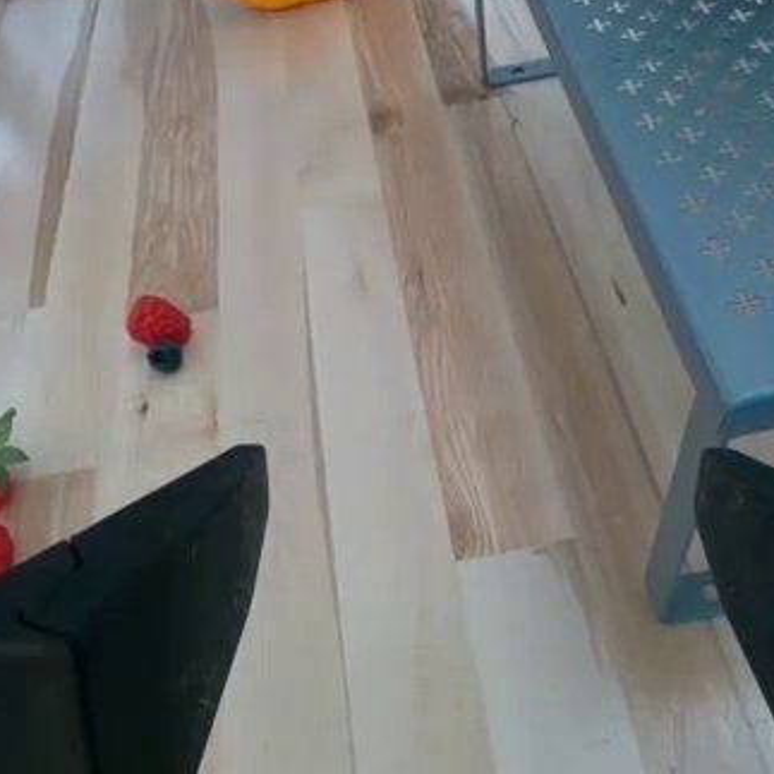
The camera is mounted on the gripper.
Would someone who claims the red fruit @ x=156, y=319 lies left of the image centre be mistaken?
Answer:
no
If I crop the image to keep only what lies left of the gripper, will the red fruit @ x=156, y=319 still be in the crop?
Answer:
yes
